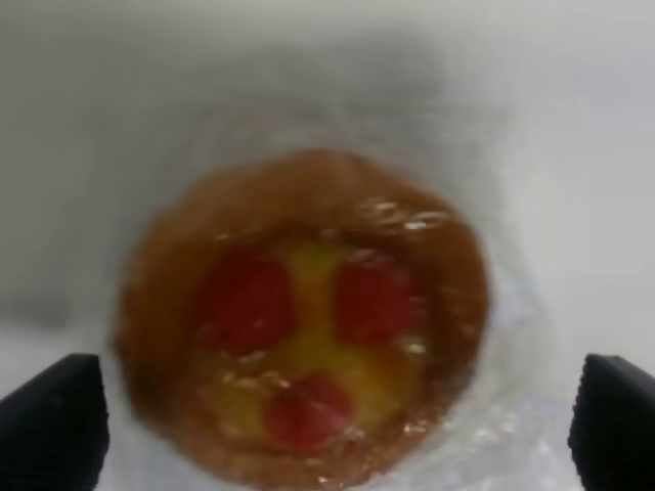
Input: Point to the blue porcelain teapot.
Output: I don't see any blue porcelain teapot in this image.
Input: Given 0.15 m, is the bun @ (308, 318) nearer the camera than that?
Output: Yes
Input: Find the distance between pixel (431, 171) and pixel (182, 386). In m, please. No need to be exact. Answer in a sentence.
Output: My estimate is 0.07 m.
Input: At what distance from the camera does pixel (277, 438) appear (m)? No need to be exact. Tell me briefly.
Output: 0.12 m.
